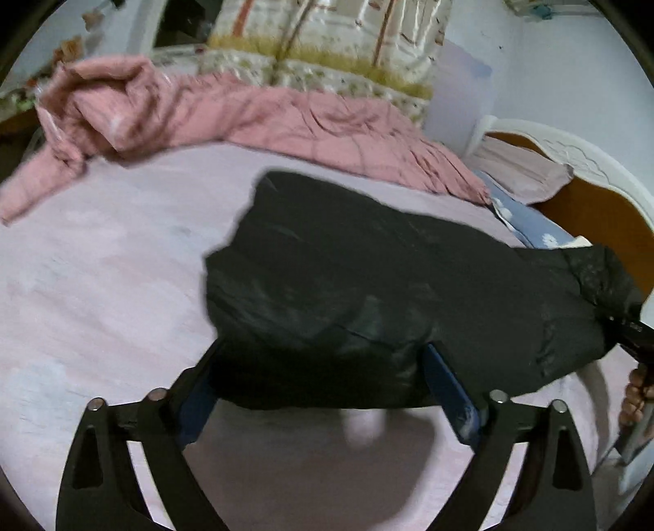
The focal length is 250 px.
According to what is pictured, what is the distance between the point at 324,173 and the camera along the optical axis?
0.507 metres

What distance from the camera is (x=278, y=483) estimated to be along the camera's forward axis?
0.091 m

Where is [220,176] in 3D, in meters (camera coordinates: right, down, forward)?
(-0.179, -0.164, 0.380)

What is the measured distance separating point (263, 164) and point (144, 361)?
17.48 inches

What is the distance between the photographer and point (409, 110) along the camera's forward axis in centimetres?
111.6

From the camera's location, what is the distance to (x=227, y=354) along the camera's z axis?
0.346ft

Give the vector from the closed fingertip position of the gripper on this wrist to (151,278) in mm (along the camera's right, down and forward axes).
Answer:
(-148, -30, 45)

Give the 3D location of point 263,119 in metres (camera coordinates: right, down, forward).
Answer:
(-0.161, -0.397, 0.553)

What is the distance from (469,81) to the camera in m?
1.020

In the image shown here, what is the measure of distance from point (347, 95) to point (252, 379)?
1.265 metres

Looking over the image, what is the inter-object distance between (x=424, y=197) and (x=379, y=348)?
1.805ft

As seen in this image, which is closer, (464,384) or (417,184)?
(464,384)

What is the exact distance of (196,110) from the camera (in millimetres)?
450

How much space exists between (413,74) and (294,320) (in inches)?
56.29

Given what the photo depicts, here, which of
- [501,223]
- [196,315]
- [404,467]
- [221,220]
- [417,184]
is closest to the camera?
[404,467]

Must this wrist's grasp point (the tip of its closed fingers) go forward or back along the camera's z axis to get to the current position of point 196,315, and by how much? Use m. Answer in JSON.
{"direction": "forward", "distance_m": 0.035}

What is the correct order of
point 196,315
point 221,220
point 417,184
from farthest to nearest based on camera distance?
1. point 417,184
2. point 221,220
3. point 196,315

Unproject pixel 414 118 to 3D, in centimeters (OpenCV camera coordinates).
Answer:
(50.2, -87.0, 116.3)

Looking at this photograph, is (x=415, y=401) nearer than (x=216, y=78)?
Yes

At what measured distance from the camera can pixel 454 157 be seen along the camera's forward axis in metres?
0.656

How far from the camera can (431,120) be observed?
3.960 feet

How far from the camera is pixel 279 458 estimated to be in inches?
4.01

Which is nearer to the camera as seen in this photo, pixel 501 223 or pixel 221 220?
pixel 221 220

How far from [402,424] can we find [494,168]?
112.7cm

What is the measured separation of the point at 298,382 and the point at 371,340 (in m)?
0.041

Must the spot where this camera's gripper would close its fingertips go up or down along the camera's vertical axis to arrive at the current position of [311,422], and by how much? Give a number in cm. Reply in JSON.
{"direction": "down", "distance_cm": 4.9}

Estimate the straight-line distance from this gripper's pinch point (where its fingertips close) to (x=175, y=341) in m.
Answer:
0.101
